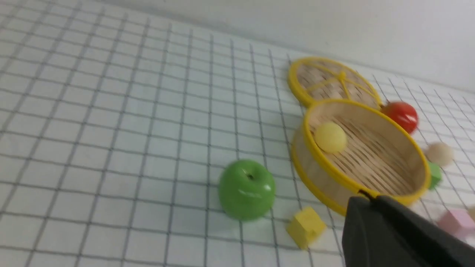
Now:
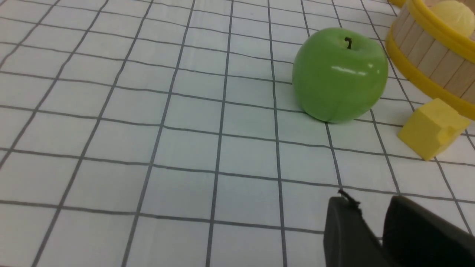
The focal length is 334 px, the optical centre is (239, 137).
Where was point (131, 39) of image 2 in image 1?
[108, 150]
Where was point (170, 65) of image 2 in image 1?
[136, 174]
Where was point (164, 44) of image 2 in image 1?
[132, 154]
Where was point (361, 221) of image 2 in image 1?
on the gripper
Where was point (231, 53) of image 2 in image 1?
[179, 160]
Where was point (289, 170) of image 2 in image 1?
[212, 260]
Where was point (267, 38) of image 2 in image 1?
[206, 144]
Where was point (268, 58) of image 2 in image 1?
[206, 163]
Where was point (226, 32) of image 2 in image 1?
[177, 140]
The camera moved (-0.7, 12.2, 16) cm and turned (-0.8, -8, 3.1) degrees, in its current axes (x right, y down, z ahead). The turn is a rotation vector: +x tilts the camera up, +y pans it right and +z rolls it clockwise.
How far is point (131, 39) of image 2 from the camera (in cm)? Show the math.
In image 1: (108, 150)
Lens distortion: small
With the camera's turn undone = (108, 150) rotated by (0.8, 8, -3.1) degrees = (160, 150)
Shift in y = 150 − 39 = 111 px
Pixels from centre = 150 − 137 = 13 px
Depth = (focal length × move down − pixels from centre × move ahead) ÷ shift = (334 × 12.2 − 13 × 16) ÷ 111 = (4074.8 − 208) ÷ 111 = 3866.8 ÷ 111 = 34.8 cm
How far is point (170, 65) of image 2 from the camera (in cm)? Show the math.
In image 1: (136, 174)
Lens distortion: small
With the camera's turn undone = (136, 174) rotated by (0.8, 8, -3.1) degrees = (187, 172)
Shift in y = 172 − 65 = 107 px
Pixels from centre = 172 − 137 = 35 px
Depth = (focal length × move down − pixels from centre × move ahead) ÷ shift = (334 × 12.2 − 35 × 16) ÷ 107 = (4074.8 − 560) ÷ 107 = 3514.8 ÷ 107 = 32.8 cm
